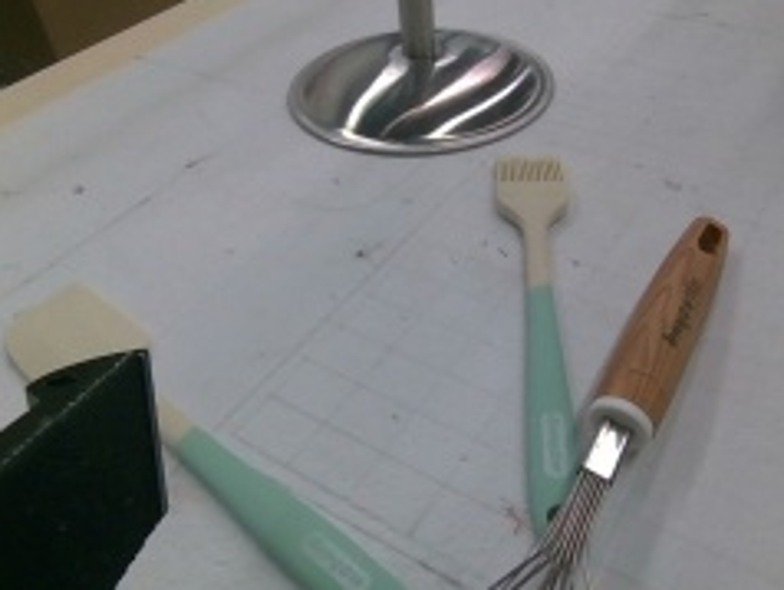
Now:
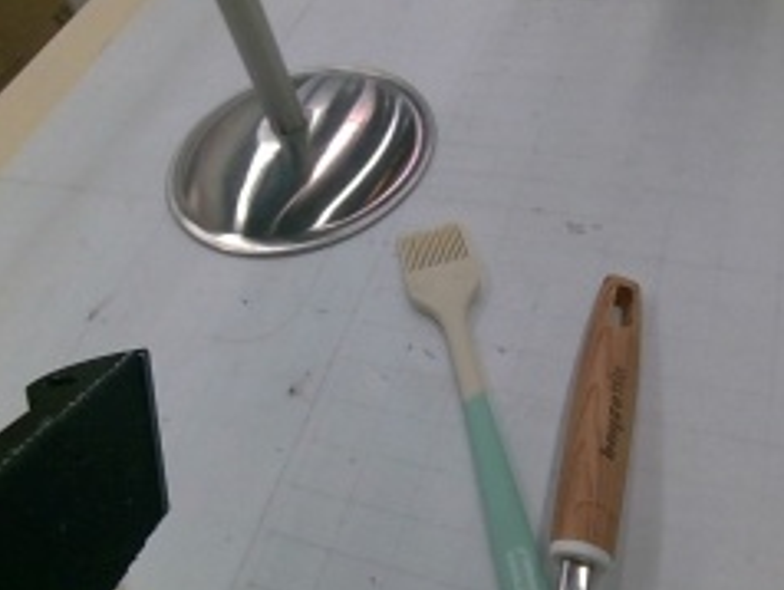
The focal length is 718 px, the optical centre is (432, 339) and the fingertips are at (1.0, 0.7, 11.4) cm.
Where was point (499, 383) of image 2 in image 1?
[567, 288]
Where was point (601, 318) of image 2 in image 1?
[685, 243]
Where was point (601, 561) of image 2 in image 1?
[643, 429]
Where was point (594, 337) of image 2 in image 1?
[675, 256]
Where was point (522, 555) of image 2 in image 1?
[557, 420]
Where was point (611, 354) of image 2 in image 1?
[690, 268]
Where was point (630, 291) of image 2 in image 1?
[719, 232]
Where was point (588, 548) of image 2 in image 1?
[632, 408]
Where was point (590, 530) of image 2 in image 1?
[637, 396]
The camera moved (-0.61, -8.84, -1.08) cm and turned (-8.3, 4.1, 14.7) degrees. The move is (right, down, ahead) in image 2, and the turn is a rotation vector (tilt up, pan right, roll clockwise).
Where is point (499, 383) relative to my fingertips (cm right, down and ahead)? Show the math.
Match in image 1: (567, 288)
Lens distortion: small
Without the rotation = (567, 288) rotated by (8.3, -4.1, -14.7) degrees = (487, 157)
Parallax in y = 157 - 383 = -226 px
Pixels from centre = 157 - 339 = -182 px
Depth = (focal length * move down - pixels from centre * move ahead) / parallax = (718 * (-8.84) - (-182) * (-1.08)) / (-226) = (-6347.12 - 196.56) / (-226) = -6543.68 / (-226) = 29.0 cm
Right of the camera = (x - centre x) * depth / focal length = (499 - 432) * 29.0 / 718 = 2.7 cm
Down from the camera = (y - centre y) * depth / focal length = (383 - 339) * 29.0 / 718 = 1.8 cm
From the fingertips = (right, down, depth) - fingertips = (2.7, 1.8, 29.0) - (1.0, 0.7, 11.4) = (1.7, 1.1, 17.6) cm
Between the fingers? no
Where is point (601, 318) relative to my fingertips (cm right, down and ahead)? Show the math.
Match in image 1: (685, 243)
Lens distortion: small
Without the rotation = (685, 243) rotated by (8.3, -4.1, -14.7) degrees = (591, 82)
Parallax in y = 82 - 318 = -236 px
Pixels from centre = 82 - 339 = -257 px
Depth = (focal length * move down - pixels from centre * move ahead) / parallax = (718 * (-8.84) - (-257) * (-1.08)) / (-236) = (-6347.12 - 277.56) / (-236) = -6624.68 / (-236) = 28.1 cm
Right of the camera = (x - centre x) * depth / focal length = (601 - 432) * 28.1 / 718 = 6.6 cm
Down from the camera = (y - centre y) * depth / focal length = (318 - 339) * 28.1 / 718 = -0.8 cm
From the fingertips = (right, down, depth) - fingertips = (6.6, -0.8, 28.1) - (1.0, 0.7, 11.4) = (5.6, -1.5, 16.7) cm
Between the fingers? no
